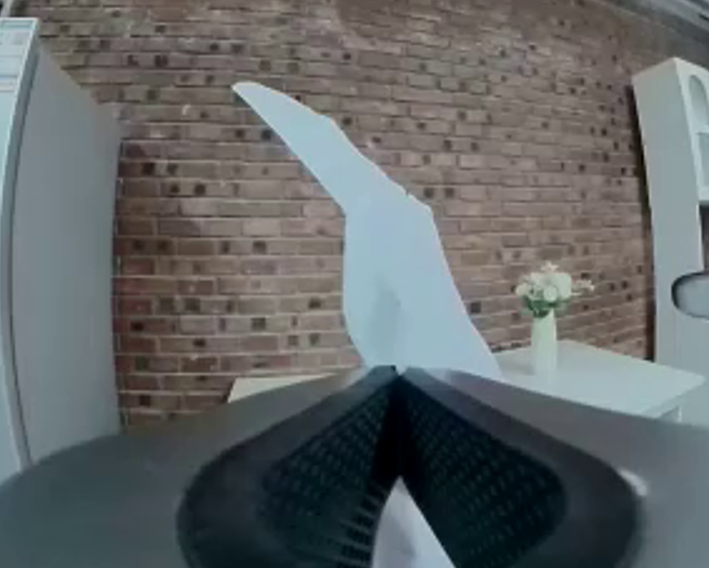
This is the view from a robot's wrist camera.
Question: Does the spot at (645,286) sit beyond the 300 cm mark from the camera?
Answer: no

